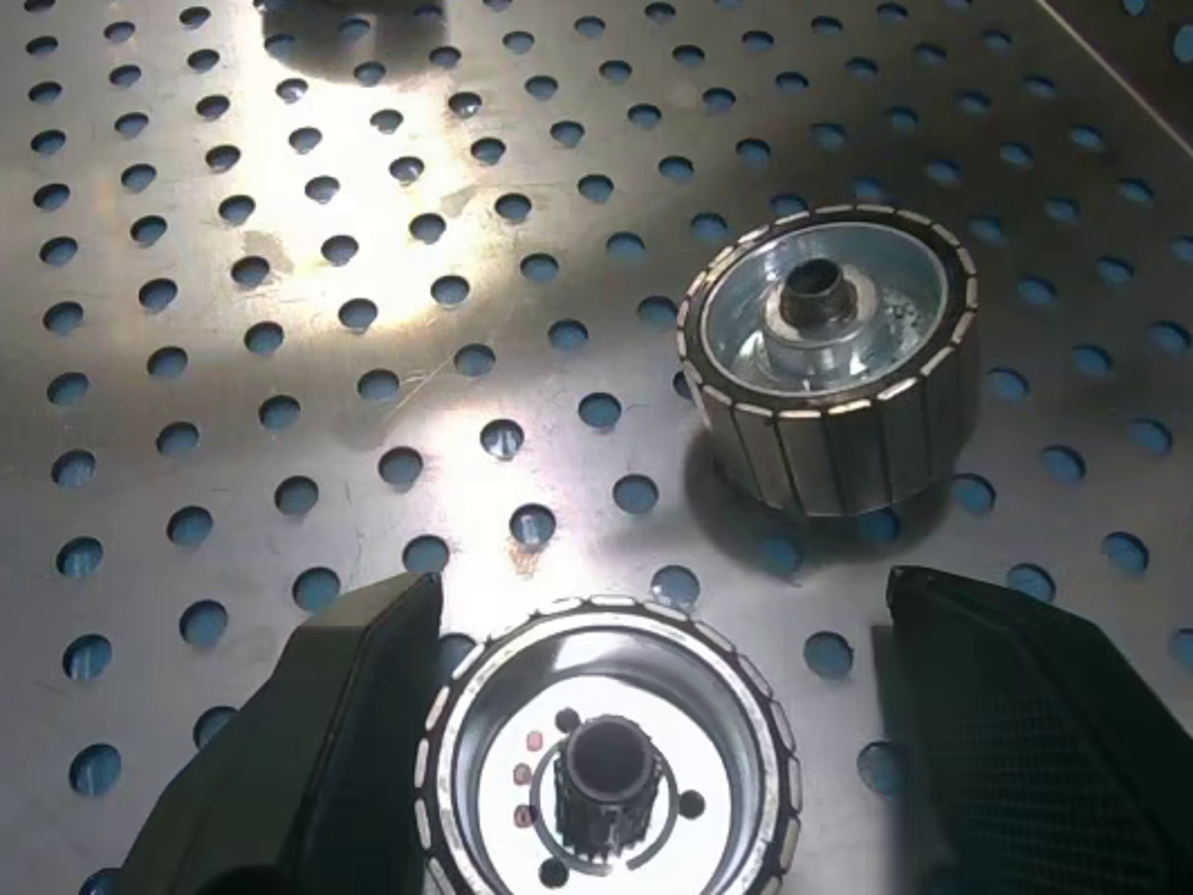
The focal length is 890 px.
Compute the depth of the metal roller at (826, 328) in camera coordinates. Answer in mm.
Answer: Approx. 107 millimeters
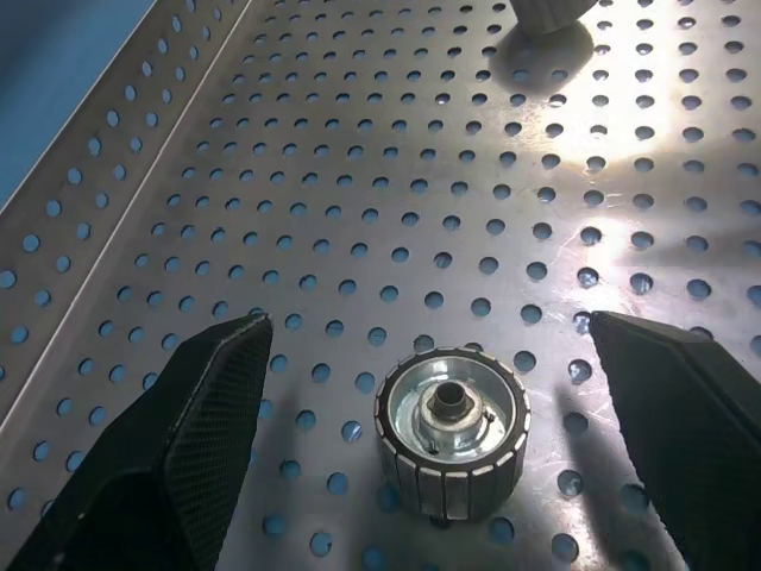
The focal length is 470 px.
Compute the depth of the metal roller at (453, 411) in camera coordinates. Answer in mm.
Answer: Approx. 106 millimeters
